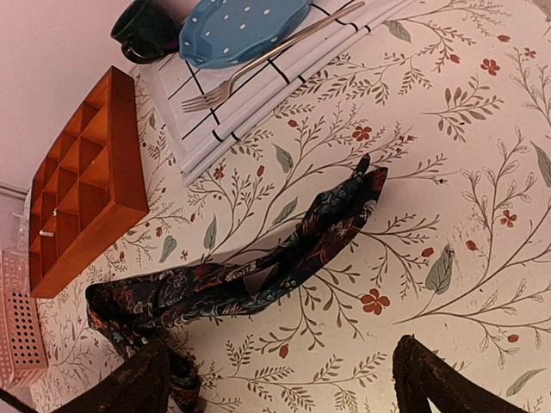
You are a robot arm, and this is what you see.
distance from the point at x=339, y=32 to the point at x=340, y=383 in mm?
291
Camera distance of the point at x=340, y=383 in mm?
181
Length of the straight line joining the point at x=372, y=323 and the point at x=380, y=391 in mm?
52
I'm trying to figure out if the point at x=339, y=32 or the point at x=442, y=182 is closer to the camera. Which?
point at x=442, y=182
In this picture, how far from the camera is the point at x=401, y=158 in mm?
200
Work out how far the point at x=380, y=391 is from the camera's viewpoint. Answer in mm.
166
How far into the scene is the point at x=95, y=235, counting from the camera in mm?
311
